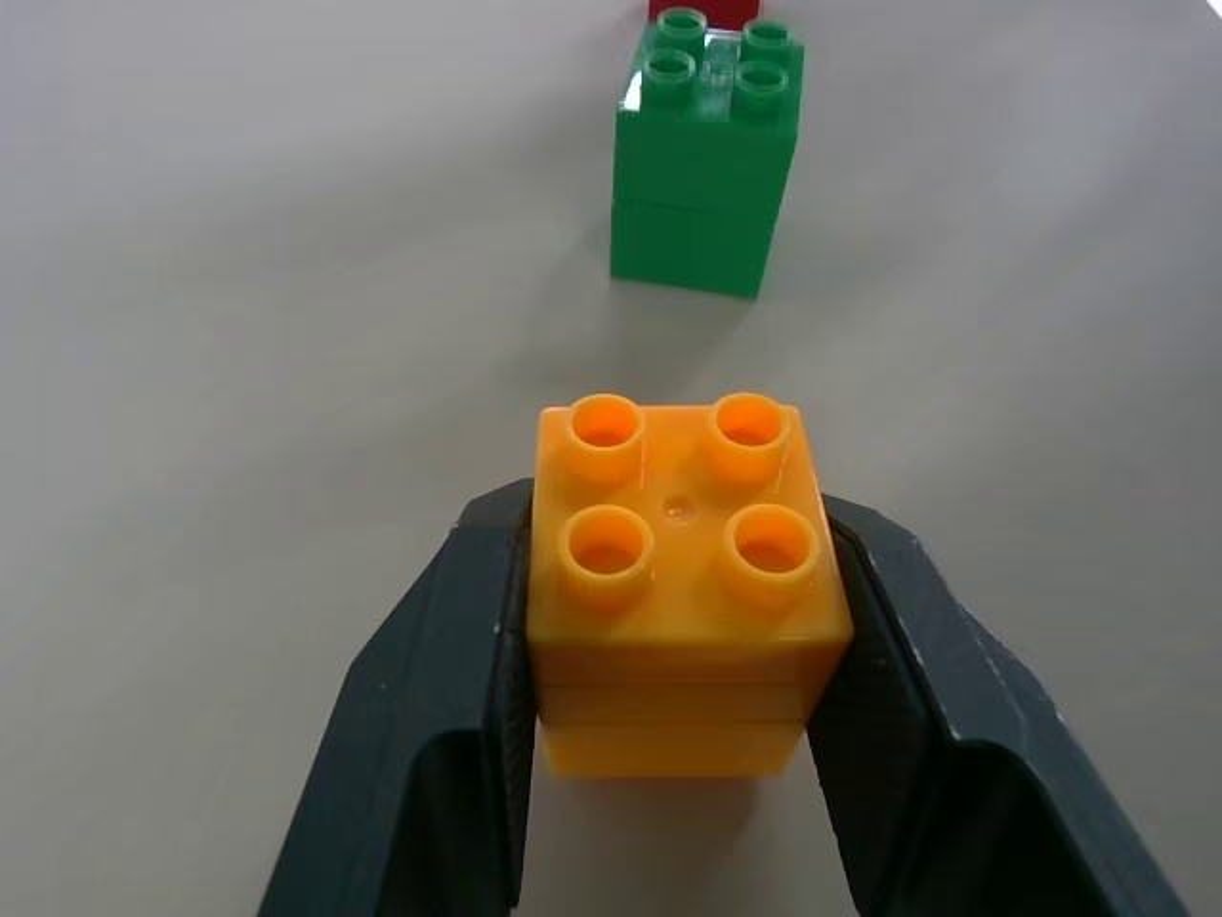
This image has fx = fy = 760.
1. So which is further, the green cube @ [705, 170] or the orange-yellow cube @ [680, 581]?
the green cube
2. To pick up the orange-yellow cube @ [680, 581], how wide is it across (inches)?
1.2 in
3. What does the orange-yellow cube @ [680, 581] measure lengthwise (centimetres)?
4.5 cm
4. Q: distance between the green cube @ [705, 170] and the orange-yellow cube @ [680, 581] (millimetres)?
98 mm
